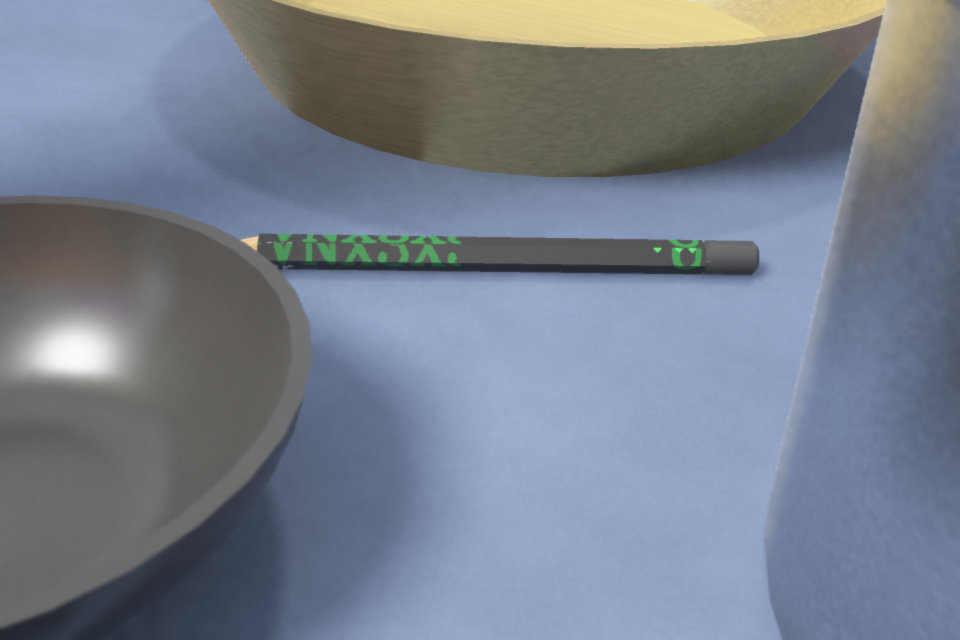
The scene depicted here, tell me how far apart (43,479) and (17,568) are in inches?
0.77

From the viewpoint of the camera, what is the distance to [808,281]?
0.797 feet

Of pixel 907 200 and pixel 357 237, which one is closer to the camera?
pixel 907 200

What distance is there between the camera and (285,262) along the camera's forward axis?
9.16 inches

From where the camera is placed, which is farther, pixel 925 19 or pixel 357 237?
pixel 357 237

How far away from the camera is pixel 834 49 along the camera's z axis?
27.0cm

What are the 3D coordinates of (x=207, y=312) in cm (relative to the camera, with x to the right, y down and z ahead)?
(-4.9, -0.1, 18.3)

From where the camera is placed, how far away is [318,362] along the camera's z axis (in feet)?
0.680

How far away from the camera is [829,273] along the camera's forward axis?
142 mm

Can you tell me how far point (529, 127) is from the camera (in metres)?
0.265

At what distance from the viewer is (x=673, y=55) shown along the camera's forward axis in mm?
244

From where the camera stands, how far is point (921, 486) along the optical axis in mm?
113

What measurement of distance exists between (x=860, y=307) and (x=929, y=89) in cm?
2.9

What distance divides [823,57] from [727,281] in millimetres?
75

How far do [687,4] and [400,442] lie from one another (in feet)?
0.943

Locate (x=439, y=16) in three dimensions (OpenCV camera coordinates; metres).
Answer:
(-0.015, -0.114, 0.385)

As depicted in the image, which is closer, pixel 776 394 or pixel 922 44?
pixel 922 44
